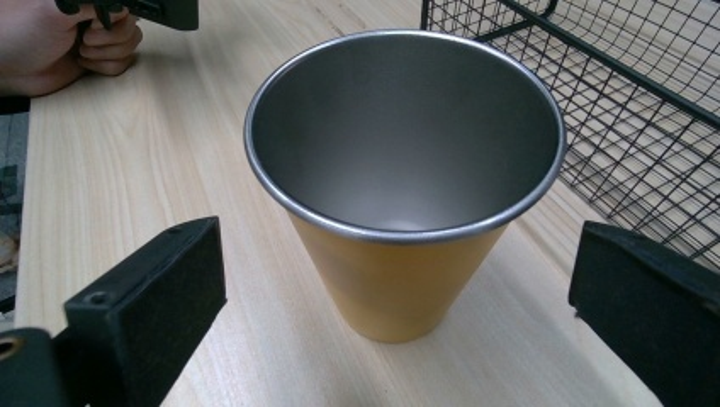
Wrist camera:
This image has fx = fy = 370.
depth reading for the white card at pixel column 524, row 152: not visible
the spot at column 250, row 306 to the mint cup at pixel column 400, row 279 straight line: not in view
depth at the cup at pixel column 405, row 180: 16.7cm
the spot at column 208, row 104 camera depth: 28.6cm
